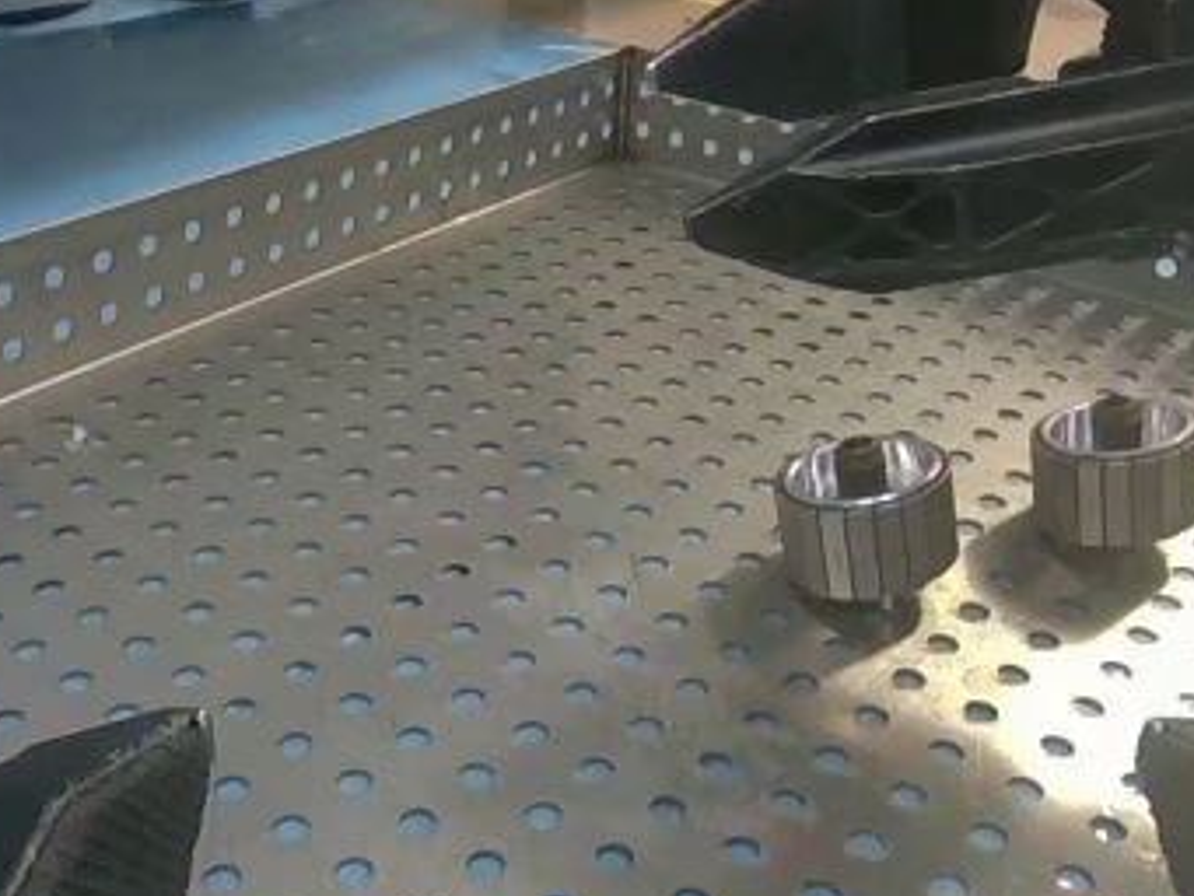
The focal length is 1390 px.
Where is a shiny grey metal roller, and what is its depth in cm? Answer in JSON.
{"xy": [870, 519], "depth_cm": 27.4}
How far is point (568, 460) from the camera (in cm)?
32.8
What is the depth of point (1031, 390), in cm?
35.9
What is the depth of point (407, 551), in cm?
29.6
